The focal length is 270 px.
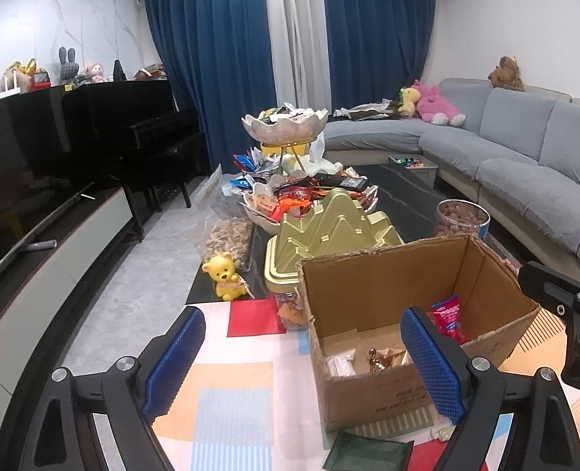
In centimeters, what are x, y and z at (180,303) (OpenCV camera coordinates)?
(-47.8, 29.4, 107.3)

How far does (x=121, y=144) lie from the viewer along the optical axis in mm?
1339

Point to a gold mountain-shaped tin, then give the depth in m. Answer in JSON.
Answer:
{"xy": [332, 228], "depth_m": 0.341}

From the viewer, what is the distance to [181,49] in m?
1.997

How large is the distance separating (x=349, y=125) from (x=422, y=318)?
6.558 feet

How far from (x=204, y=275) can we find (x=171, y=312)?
2.075 feet

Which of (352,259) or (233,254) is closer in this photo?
(352,259)

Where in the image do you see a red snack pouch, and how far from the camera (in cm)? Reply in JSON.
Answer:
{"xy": [447, 319], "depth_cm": 30.5}

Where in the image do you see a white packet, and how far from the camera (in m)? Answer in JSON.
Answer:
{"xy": [341, 364], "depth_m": 0.288}

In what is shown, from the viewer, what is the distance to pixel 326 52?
2.135 m

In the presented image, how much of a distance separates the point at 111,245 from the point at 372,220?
1448 millimetres

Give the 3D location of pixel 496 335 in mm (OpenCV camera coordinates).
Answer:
(180, 89, 170)

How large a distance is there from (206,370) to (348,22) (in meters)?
2.891

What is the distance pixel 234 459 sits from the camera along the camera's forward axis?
224 millimetres

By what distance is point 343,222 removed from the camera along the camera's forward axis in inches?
13.17

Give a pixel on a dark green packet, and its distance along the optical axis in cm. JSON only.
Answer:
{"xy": [367, 456], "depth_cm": 20.7}

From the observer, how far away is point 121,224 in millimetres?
1376

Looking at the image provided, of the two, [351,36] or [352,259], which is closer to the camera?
[352,259]

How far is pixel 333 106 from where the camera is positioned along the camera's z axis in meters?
2.407

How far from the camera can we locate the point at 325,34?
2.035 metres

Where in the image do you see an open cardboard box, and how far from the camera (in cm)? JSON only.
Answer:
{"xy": [376, 393], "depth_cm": 18.6}

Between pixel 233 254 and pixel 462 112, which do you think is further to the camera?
pixel 462 112
